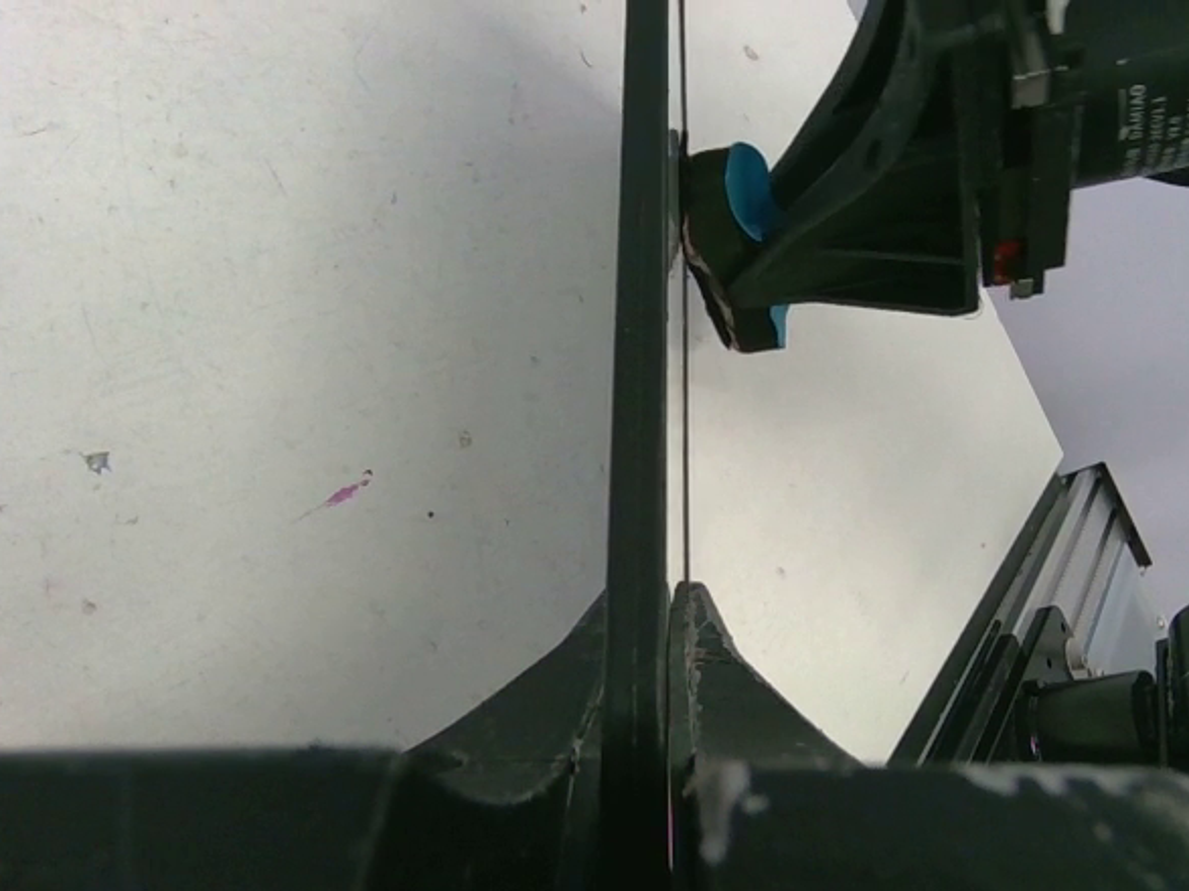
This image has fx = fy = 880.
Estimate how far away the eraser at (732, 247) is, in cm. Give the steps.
True span ≈ 6.6 cm
Edge pixels: (728, 149), (737, 349)
Apparent span = √((737 - 728)² + (349 - 149)²) = 200 px
Distance from the camera = focal length · true span / apparent span = 880 · 6.6 / 200 = 29.0 cm
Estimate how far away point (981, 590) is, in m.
0.48
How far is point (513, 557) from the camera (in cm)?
25.7
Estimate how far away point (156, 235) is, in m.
0.21
